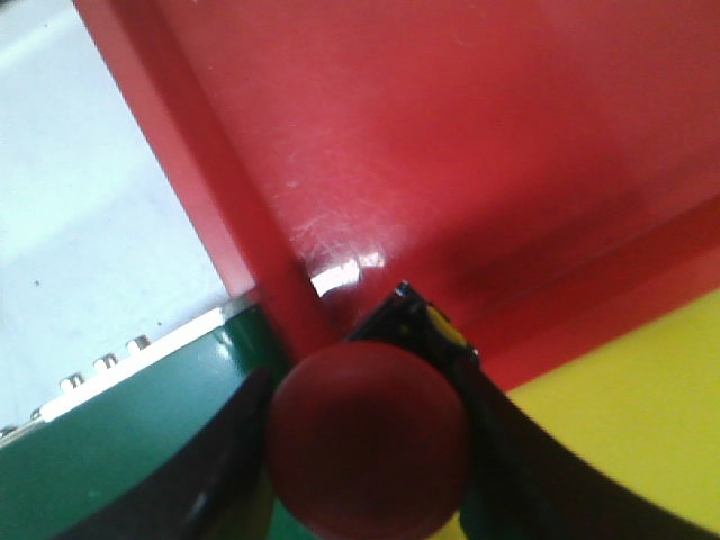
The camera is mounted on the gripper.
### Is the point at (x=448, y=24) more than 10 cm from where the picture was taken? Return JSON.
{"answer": true}

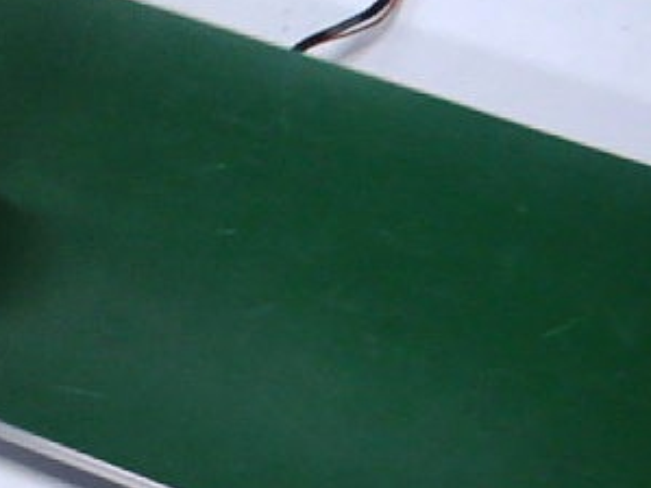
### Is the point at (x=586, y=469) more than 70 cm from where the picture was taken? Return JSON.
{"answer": false}

